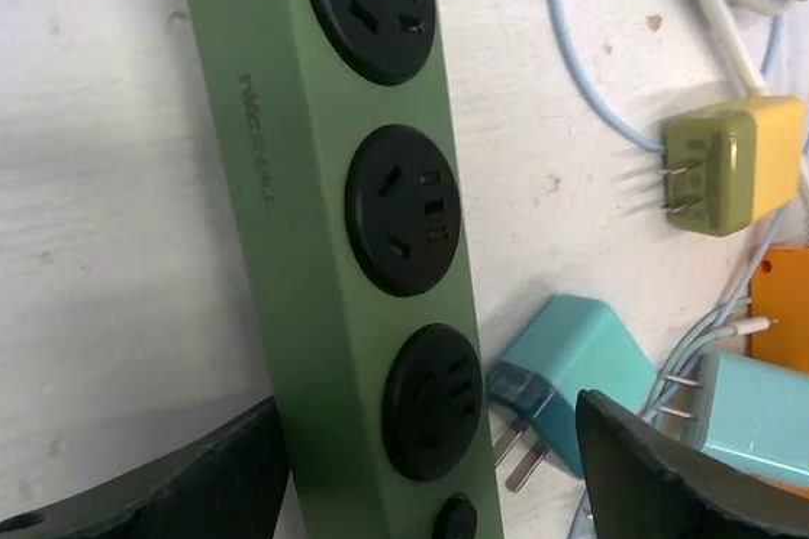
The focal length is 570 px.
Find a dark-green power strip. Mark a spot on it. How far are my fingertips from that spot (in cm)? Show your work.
Where the fingertips would meet: pixel (437, 399), depth ≈ 14.8 cm
Dark-green power strip: pixel (319, 44), depth ≈ 9.9 cm
Forward = object depth - fingertip depth = 9.9 - 14.8 = -4.9 cm
Right of the fingertips ≈ -1.8 cm
Down from the fingertips ≈ -7.0 cm
Straight-line distance = √(forward² + right² + down²) = √((-4.9)² + (-1.8)² + (-7.0)²) = 8.7 cm
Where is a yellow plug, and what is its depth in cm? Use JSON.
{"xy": [731, 149], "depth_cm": 18.6}
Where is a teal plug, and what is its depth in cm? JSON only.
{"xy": [760, 416], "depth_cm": 20.1}
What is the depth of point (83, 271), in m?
0.125
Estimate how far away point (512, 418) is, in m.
0.189
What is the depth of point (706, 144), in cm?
19.1
